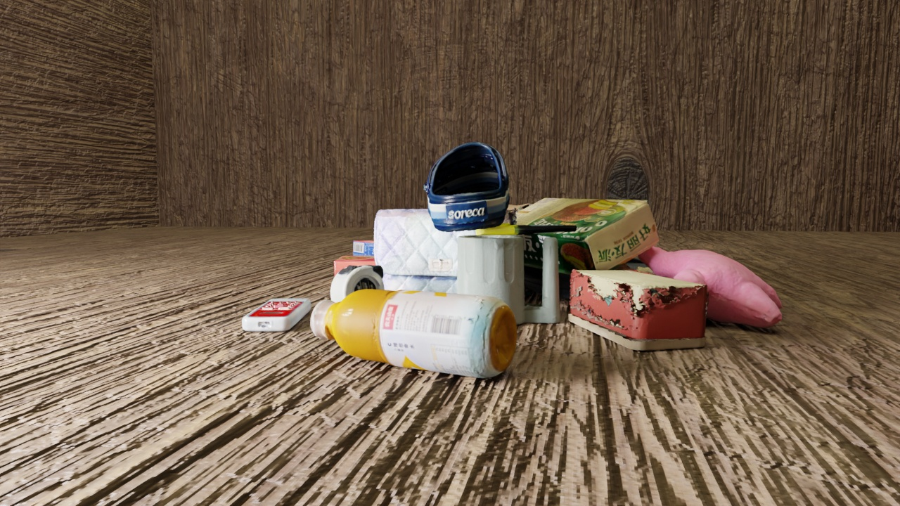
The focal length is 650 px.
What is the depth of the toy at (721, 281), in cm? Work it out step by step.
Opposite edges: (655, 246), (757, 327)
Actual size ≈ 15.8 cm
Size in pixels = √((757 - 655)² + (327 - 246)²) = 130 px
Depth = focal length × actual size / size in pixels = 650 × 15.8 / 130 = 79.0 cm
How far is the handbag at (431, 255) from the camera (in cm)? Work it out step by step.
Opposite edges: (373, 234), (476, 234)
Actual size ≈ 14.2 cm
Size in pixels = 476 - 373 = 103 px
Depth = focal length × actual size / size in pixels = 650 × 14.2 / 103 = 89.6 cm
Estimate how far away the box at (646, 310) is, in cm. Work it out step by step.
Opposite edges: (569, 306), (705, 315)
Actual size ≈ 14.9 cm
Size in pixels = √((705 - 569)² + (315 - 306)²) = 136 px
Depth = focal length × actual size / size in pixels = 650 × 14.9 / 136 = 71.2 cm
